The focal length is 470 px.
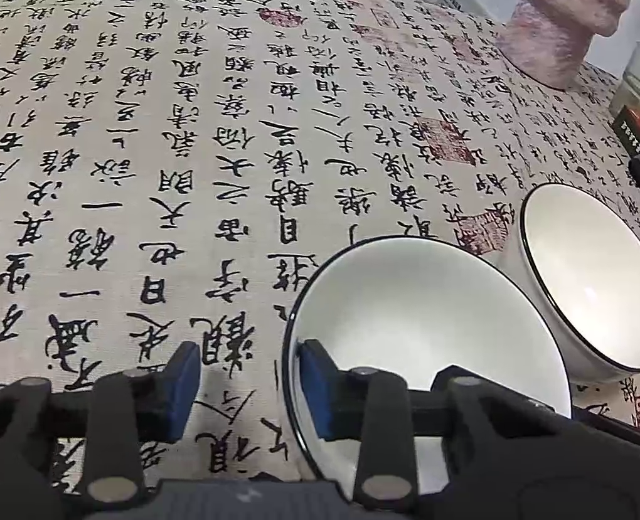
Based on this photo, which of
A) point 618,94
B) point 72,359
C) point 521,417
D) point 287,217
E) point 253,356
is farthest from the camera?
point 618,94

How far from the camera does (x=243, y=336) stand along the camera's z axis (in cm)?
20.7

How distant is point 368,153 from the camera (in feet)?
1.020

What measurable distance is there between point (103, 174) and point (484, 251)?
232mm

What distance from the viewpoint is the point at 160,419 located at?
87 millimetres

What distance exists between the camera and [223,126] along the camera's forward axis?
28.7 centimetres

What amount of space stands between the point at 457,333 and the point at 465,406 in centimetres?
10.3

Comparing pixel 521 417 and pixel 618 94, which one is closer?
pixel 521 417

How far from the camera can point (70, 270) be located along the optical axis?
0.197 metres

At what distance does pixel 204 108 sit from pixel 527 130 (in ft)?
0.987

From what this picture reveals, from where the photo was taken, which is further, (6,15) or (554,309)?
(6,15)

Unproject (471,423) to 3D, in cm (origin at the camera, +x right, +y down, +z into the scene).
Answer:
(2.9, 3.0, 8.1)

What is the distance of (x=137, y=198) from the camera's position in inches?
9.21

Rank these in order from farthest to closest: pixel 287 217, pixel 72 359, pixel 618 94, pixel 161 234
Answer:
pixel 618 94
pixel 287 217
pixel 161 234
pixel 72 359

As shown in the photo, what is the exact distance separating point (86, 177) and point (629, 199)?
48.0cm

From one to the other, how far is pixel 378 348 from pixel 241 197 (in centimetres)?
11.9

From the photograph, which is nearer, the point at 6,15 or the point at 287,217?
the point at 287,217

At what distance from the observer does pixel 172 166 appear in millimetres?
255

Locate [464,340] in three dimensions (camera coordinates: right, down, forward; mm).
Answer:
(61, 33, 188)

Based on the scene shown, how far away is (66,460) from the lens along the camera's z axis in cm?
15.0

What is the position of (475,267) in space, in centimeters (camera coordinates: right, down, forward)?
(6.4, 0.3, 18.5)

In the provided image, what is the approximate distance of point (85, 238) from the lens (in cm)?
21.0

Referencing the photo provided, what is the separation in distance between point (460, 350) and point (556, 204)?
121 mm
